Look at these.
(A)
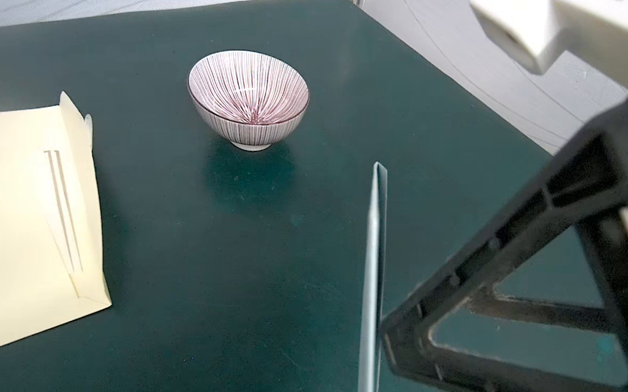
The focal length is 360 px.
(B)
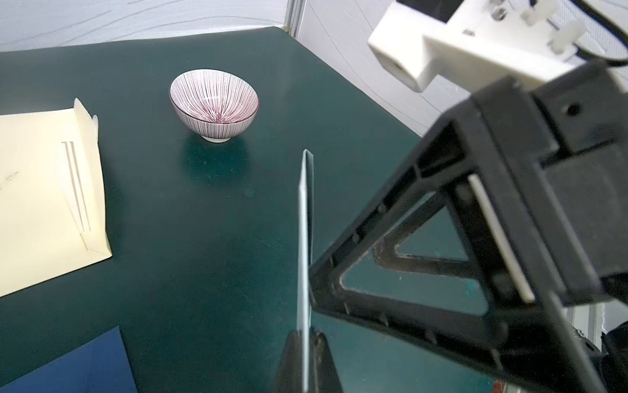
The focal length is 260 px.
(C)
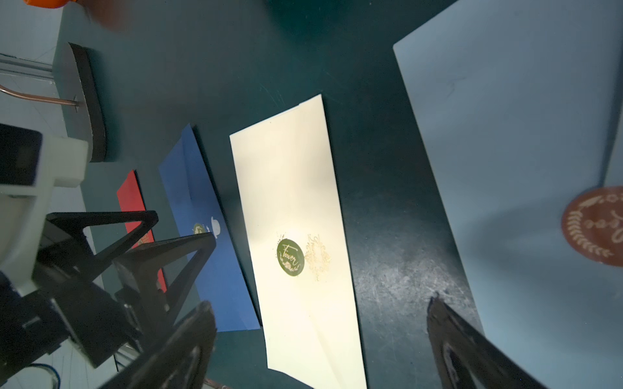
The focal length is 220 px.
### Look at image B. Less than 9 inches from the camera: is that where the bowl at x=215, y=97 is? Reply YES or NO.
NO.

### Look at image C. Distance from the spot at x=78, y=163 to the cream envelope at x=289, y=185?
Around 6.5 inches.

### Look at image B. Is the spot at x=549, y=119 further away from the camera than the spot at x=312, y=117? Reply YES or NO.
NO.

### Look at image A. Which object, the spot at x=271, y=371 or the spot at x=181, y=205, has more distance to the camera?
The spot at x=181, y=205.

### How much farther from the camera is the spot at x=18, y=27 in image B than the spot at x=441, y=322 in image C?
10.8 inches.

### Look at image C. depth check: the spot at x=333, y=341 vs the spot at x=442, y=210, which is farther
The spot at x=333, y=341.

